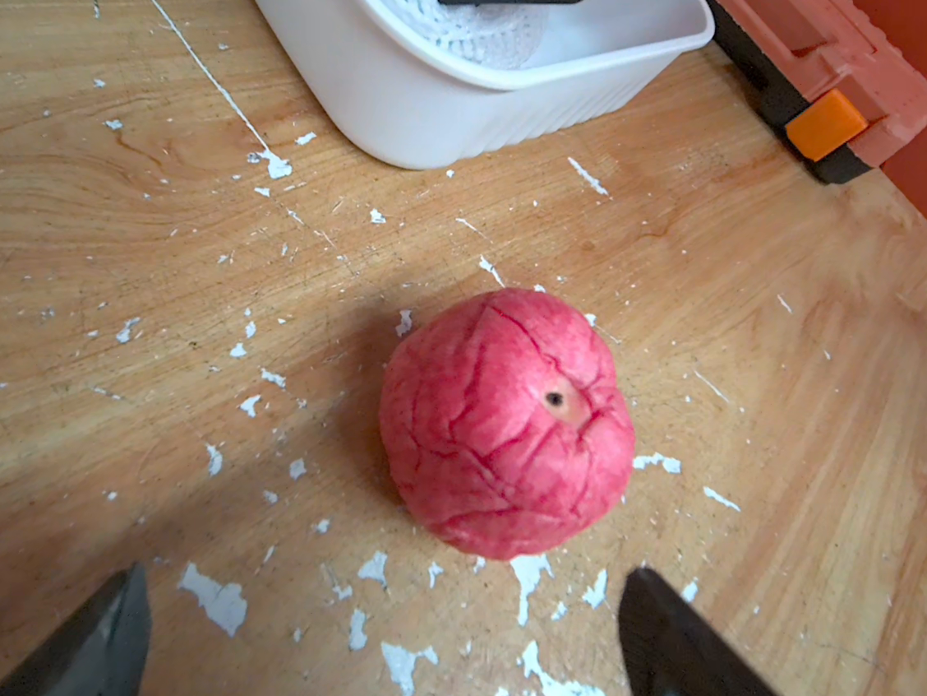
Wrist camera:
Tell me the width of the bare round red apple @ 503,407 in the real world. 64 millimeters
Estimate how far from the lens the shallow white plastic tray @ 426,109 is. 203 millimeters
How far is the bare round red apple @ 503,407 from where the picture was taken? 133 millimeters
The shallow white plastic tray @ 426,109 from the bare round red apple @ 503,407, distance? 113 millimeters
